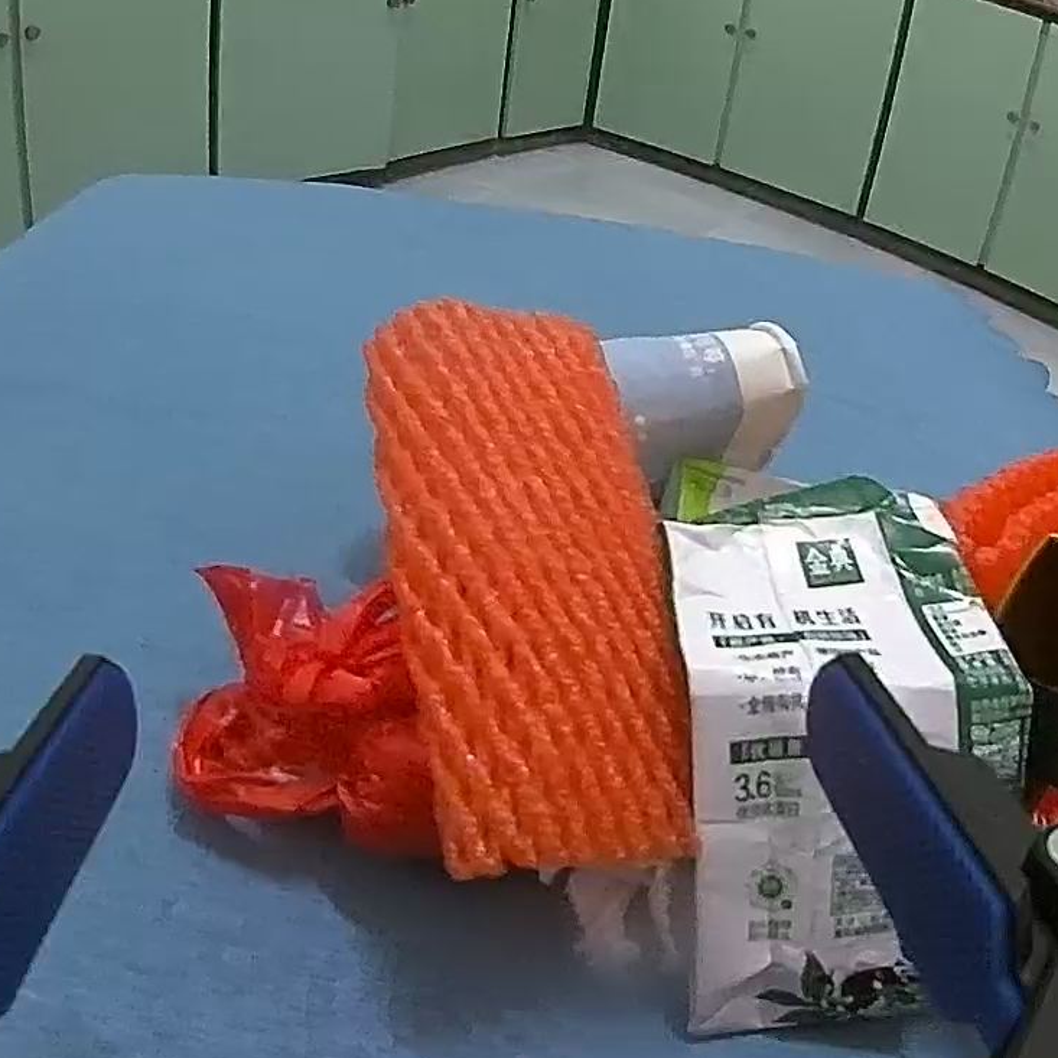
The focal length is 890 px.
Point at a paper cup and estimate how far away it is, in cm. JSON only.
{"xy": [706, 388], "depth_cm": 24.4}
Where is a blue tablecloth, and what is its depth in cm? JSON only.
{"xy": [208, 410], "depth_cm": 32.0}
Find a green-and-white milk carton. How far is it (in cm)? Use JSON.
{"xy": [758, 689], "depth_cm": 15.7}
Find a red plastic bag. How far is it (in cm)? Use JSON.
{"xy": [309, 713], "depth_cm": 17.6}
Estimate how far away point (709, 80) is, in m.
2.389
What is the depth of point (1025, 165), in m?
1.856
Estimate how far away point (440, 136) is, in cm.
226.1
